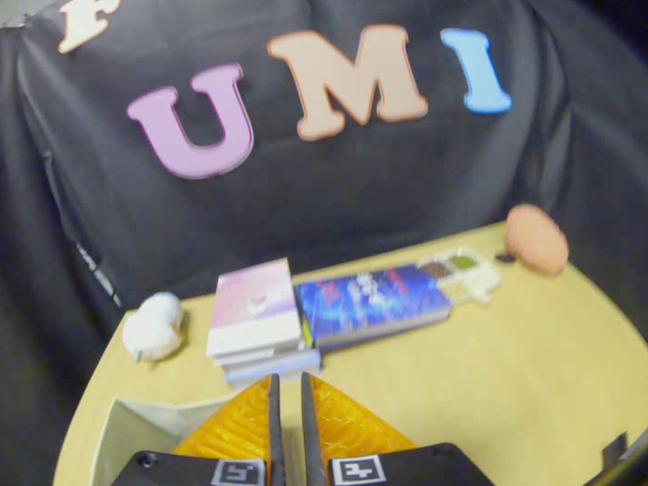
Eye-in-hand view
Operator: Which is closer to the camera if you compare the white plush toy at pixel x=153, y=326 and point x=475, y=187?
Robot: the white plush toy at pixel x=153, y=326
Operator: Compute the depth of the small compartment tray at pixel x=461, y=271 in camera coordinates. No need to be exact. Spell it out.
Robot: sixty centimetres
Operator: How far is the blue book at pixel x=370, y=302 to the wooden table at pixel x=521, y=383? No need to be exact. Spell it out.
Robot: thirty centimetres
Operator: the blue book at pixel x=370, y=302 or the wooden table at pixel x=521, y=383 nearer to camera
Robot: the wooden table
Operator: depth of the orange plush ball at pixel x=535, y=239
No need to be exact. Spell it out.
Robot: fifty-four centimetres
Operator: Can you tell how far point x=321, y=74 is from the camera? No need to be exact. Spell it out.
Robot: sixty-two centimetres
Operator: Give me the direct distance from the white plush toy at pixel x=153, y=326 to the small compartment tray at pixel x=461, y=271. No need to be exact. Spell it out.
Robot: sixty-five centimetres
